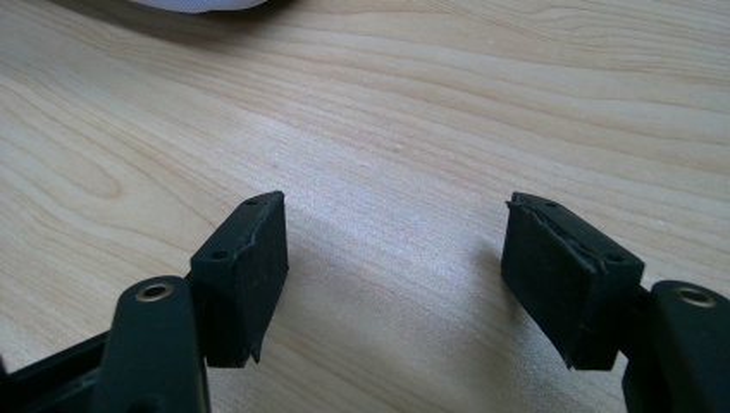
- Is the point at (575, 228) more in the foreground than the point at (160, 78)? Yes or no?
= Yes
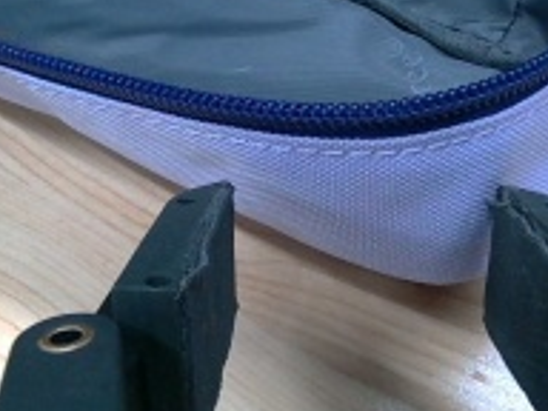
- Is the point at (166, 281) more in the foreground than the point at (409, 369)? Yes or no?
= Yes
